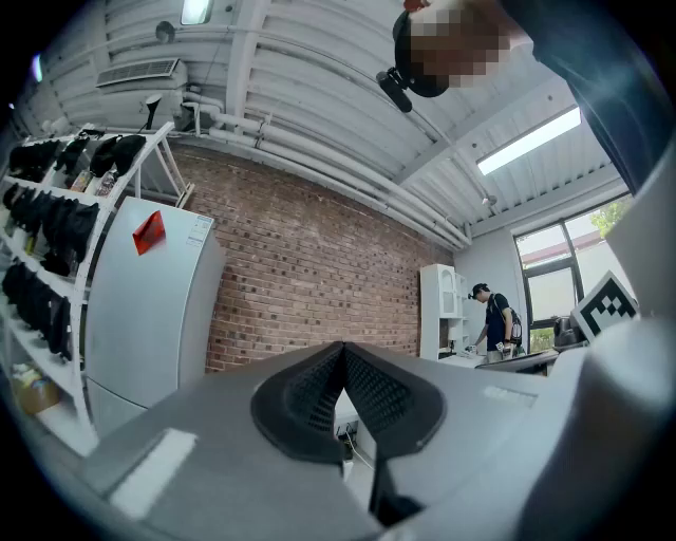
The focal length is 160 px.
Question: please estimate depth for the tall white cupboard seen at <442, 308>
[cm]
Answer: 159.1 cm.

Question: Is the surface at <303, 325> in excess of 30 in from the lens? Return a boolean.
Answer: True

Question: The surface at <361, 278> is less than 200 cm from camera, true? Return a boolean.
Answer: True

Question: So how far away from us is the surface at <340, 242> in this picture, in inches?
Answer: About 59.2 in from the camera.

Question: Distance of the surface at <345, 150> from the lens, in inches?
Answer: 57.4 in, roughly.

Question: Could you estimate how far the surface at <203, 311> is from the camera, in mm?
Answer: About 648 mm.

